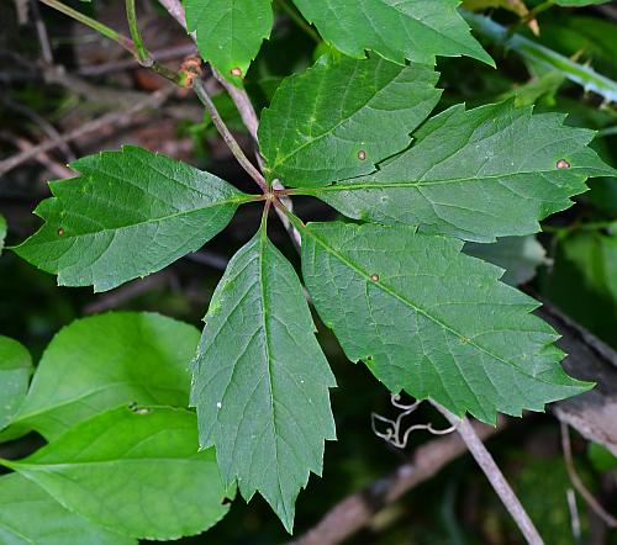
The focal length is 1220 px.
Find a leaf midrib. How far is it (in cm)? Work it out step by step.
Position in the image: (151, 220)
Endpoints: (17, 247), (252, 197)
Size in the image = √((252 − 17)² + (247 − 197)²) = 240 px
Actual size ≈ 7.2 cm
Depth = focal length × actual size ÷ size in the image = 1220 × 7.2 ÷ 240 = 36.6 cm
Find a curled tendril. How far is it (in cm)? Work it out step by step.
Position in the image: (396, 424)
Endpoints: (370, 422), (455, 427)
Size in the image = √((455 − 370)² + (427 − 422)²) = 85 px
Actual size ≈ 3.1 cm
Depth = focal length × actual size ÷ size in the image = 1220 × 3.1 ÷ 85 = 44.5 cm
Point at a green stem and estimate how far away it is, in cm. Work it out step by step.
Position in the image: (227, 135)
Endpoints: (193, 80), (264, 192)
Size in the image = √((264 − 193)² + (192 − 80)²) = 133 px
Actual size ≈ 4.1 cm
Depth = focal length × actual size ÷ size in the image = 1220 × 4.1 ÷ 133 = 37.6 cm
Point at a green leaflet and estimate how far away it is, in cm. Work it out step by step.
Position in the image: (263, 379)
Endpoints: (253, 238), (288, 529)
Size in the image = √((288 − 253)² + (529 − 238)²) = 293 px
Actual size ≈ 8.6 cm
Depth = focal length × actual size ÷ size in the image = 1220 × 8.6 ÷ 293 = 35.8 cm
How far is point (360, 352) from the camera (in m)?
0.353
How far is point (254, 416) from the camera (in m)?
0.358
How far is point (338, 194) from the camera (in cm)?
36.3
